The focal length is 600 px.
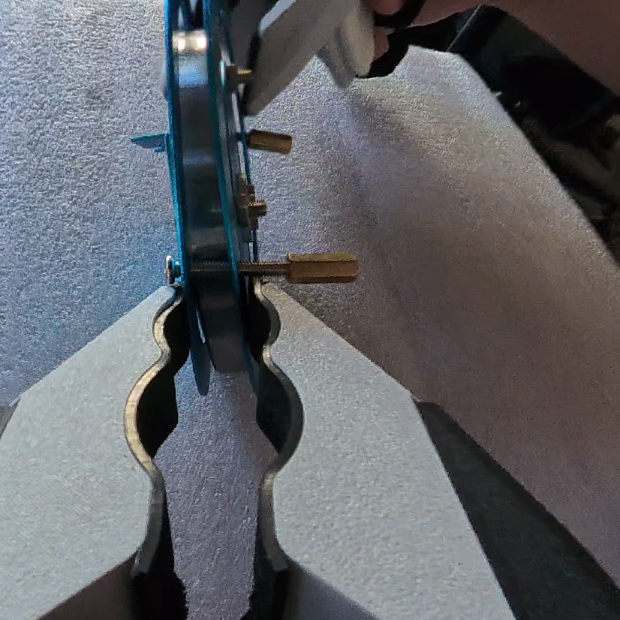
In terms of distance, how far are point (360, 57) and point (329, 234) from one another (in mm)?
68

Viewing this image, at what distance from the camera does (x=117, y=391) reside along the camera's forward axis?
0.309 feet

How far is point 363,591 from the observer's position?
6.7 cm

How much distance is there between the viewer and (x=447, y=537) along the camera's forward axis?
7.5 cm

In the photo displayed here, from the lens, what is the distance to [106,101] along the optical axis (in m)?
0.266

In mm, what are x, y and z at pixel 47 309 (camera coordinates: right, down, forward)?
(-92, 0, 199)

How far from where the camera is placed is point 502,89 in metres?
0.956

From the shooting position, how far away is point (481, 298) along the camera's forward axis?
25.6 cm

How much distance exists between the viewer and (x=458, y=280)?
258 millimetres

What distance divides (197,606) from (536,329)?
0.168 metres

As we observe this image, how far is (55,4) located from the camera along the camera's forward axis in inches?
11.70

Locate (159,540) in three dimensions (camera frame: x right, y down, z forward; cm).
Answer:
(-1.9, 2.9, 7.1)

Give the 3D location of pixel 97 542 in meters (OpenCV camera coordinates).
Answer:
(-0.026, 0.028, 0.069)

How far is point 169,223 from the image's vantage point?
9.24 inches
